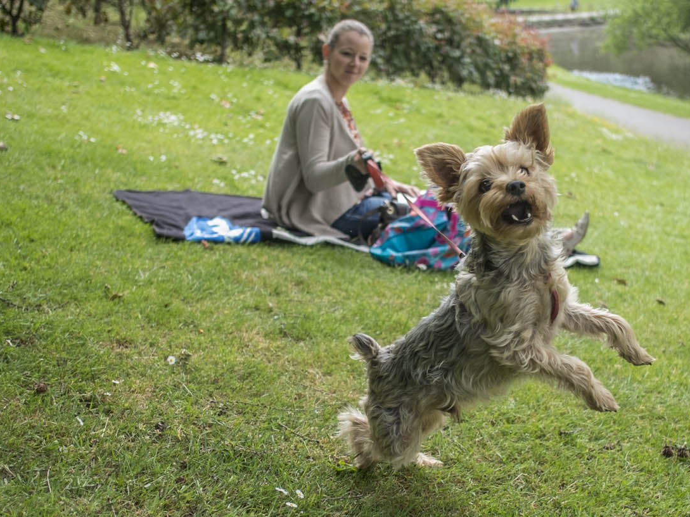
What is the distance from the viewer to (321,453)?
406cm

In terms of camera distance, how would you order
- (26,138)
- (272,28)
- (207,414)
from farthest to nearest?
(272,28) > (26,138) > (207,414)

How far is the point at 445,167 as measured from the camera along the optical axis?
3492 mm

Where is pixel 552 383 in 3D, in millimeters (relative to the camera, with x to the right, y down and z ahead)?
(1009, 609, 3348)

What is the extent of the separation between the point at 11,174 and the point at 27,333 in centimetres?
343

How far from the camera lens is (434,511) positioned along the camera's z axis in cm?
368

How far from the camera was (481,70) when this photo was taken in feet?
62.7

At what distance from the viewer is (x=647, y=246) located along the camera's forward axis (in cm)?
819

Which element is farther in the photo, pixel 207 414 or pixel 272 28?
pixel 272 28

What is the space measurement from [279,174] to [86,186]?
2.12 meters

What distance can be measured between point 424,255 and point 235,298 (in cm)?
192

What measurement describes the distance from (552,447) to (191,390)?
2.21m

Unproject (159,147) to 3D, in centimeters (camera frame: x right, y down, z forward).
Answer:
(-242, -148, 986)

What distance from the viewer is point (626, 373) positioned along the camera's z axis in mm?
4993

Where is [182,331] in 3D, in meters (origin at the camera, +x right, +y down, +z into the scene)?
(-1.11, 0.51, 5.12)

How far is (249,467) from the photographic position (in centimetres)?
389

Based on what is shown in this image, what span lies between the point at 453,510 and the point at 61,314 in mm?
2937

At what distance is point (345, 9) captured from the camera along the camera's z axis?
16247 mm

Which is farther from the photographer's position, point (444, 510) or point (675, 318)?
point (675, 318)

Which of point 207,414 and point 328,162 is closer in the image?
point 207,414

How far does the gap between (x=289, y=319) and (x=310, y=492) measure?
1.89 metres

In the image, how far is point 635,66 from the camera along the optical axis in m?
40.2

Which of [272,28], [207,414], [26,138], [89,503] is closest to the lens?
[89,503]
